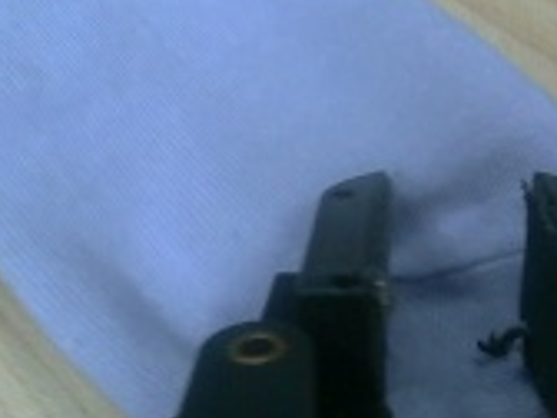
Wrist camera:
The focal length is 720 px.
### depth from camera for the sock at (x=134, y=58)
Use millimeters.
118

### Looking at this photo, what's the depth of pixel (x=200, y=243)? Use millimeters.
100

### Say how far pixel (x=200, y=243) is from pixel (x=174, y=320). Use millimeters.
11

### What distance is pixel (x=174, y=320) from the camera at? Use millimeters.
97

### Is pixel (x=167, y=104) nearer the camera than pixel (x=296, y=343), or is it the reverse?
pixel (x=296, y=343)

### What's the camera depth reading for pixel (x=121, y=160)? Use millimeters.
107

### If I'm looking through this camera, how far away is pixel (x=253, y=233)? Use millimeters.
99

